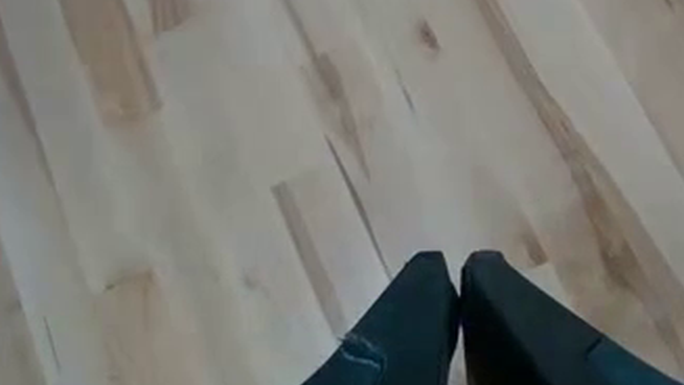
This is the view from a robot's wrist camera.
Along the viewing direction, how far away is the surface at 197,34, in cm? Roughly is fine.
45 cm, roughly.
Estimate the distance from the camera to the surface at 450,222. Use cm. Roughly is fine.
It's 40 cm away.
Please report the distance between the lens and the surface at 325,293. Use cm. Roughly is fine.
I'd say 41 cm.
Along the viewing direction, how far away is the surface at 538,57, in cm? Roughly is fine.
That's 40 cm.
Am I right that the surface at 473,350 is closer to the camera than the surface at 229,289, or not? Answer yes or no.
Yes
